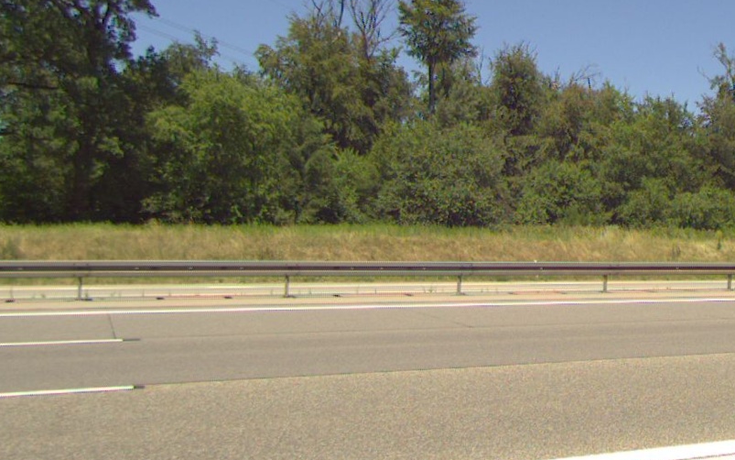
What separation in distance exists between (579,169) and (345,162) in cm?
1985

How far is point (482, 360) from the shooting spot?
379 inches

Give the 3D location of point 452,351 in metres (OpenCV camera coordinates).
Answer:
(0.99, 1.34, 10.36)

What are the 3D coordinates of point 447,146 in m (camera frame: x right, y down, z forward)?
(5.78, -5.76, 64.18)

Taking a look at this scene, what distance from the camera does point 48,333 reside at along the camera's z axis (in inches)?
499

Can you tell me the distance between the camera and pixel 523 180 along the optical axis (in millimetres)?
76735

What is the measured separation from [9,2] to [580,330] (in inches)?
2420

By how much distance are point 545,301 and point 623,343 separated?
229 inches

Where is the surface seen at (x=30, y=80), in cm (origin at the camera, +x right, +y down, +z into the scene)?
(-2236, -983, 6658)

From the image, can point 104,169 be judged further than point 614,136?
No

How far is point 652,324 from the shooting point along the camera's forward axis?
1276cm

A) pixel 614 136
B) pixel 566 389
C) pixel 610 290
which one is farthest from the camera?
pixel 614 136

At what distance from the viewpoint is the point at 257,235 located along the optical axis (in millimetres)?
46711

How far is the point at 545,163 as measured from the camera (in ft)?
244

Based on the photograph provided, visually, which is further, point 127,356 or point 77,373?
point 127,356

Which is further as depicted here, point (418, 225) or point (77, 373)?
point (418, 225)

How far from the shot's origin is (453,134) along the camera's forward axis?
64.3 metres

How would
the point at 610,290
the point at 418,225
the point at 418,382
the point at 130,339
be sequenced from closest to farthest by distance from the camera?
the point at 418,382 < the point at 130,339 < the point at 610,290 < the point at 418,225

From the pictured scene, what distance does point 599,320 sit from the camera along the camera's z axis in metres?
13.5

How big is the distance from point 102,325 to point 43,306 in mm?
3358

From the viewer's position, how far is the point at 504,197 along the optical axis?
70710 mm

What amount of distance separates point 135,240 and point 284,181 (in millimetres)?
21417

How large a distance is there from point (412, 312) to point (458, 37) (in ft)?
216
